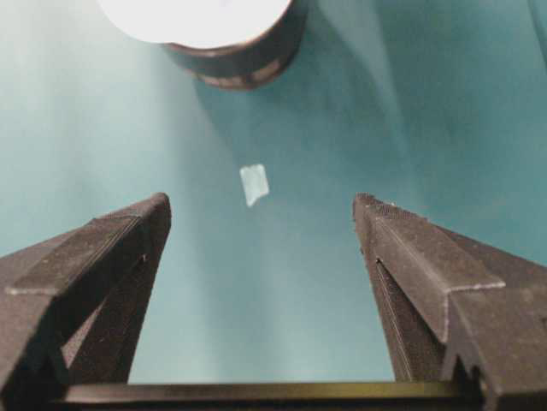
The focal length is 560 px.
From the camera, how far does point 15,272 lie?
0.09 m

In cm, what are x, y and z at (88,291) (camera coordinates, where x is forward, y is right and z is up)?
(9.6, -3.1, -1.4)

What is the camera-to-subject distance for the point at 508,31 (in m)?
0.28

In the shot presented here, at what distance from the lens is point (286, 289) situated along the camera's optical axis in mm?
280

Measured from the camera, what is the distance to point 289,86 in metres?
0.28

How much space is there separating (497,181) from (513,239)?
30 millimetres

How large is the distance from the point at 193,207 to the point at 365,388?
21.3 centimetres

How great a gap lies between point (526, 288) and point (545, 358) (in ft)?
0.05

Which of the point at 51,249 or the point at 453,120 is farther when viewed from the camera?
the point at 453,120

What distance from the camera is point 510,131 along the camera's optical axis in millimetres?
278

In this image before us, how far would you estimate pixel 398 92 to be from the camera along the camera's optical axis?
28.0 centimetres

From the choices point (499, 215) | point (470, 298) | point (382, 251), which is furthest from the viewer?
point (499, 215)

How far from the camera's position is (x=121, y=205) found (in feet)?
0.93

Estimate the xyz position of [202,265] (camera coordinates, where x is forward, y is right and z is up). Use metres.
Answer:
(0.282, -0.034, -0.027)

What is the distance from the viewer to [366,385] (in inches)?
3.07

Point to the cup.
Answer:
(192,17)

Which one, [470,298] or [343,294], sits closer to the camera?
[470,298]

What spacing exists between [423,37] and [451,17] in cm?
1.7
